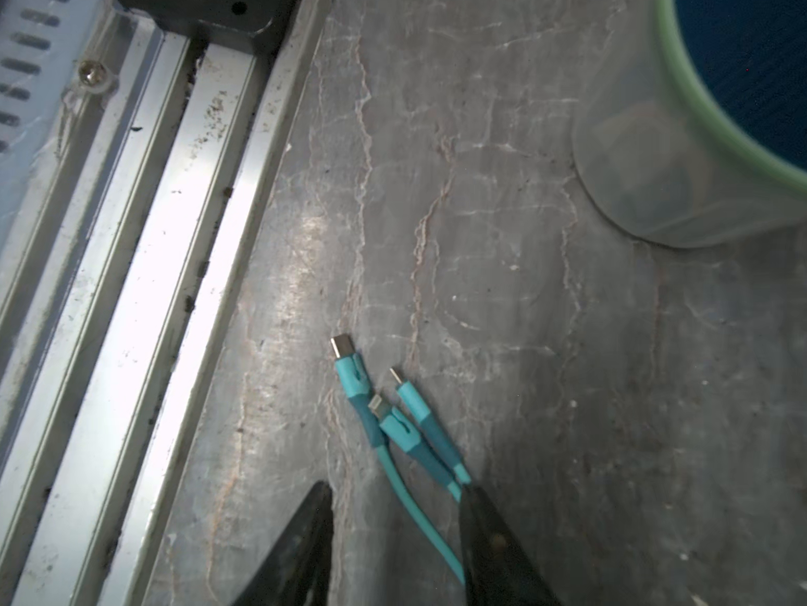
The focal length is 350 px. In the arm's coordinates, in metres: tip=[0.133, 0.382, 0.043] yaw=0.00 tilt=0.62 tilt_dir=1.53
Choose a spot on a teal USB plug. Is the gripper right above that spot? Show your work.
Teal USB plug: at (397, 425)
Spot straight below the gripper: (400, 461)
Error right in the picture ≈ -0.002 m
Error up in the picture ≈ 0.013 m
Picture right, in the arm's axes = (cos(yaw), sin(yaw)) = (cos(0.00), sin(0.00)) = (1.000, 0.000)
Picture up, in the arm's axes = (-sin(yaw), cos(yaw)) = (0.000, 1.000)
Move = error right × picture right + error up × picture up = -0.002 × (1.000, 0.000) + 0.013 × (0.000, 1.000) = (-0.002, 0.013) m
New position = tip + move = (0.133, 0.382) + (-0.002, 0.013) = (0.131, 0.395) m
Distance to move = √((-0.002)² + 0.013²) = 0.013 m
Lined up (within 0.02 m)? 0.013 < 0.02, so yes
